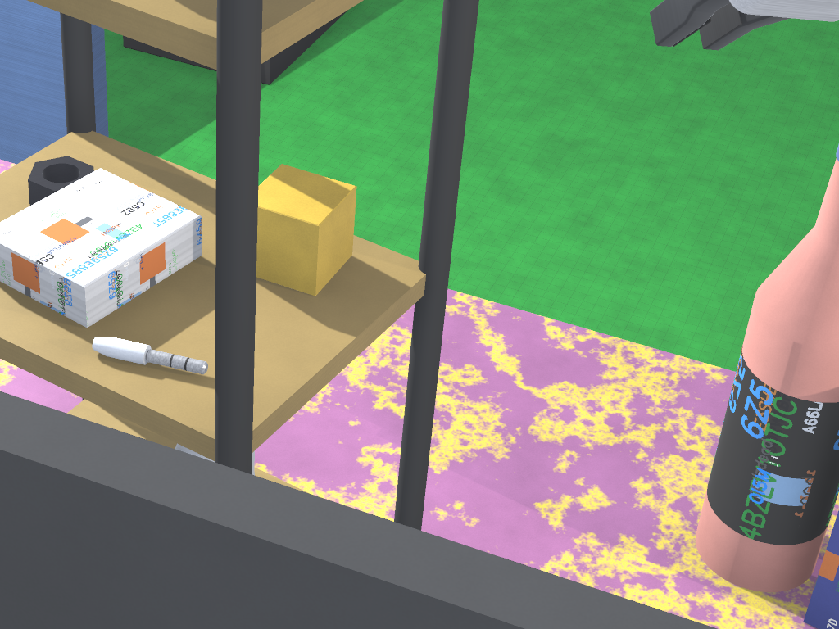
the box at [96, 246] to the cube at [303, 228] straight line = 0.104 metres
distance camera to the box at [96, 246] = 0.798 metres
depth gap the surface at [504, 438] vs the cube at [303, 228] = 0.274 metres
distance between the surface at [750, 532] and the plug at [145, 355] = 0.396 metres
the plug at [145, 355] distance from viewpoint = 0.761 metres
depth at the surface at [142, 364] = 0.765 metres
